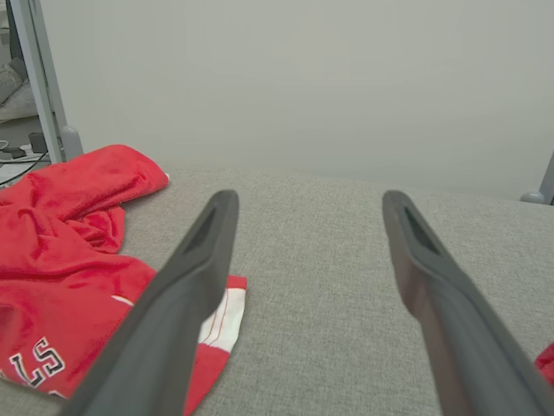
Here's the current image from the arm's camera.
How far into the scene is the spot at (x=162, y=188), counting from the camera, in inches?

15.9 inches

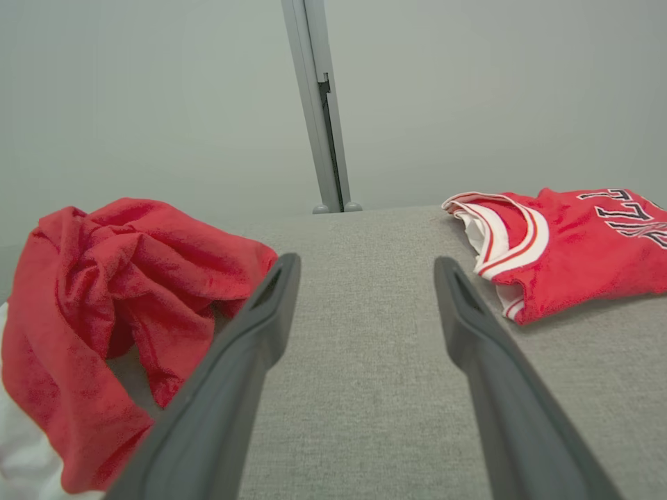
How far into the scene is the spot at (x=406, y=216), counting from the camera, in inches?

16.0 inches

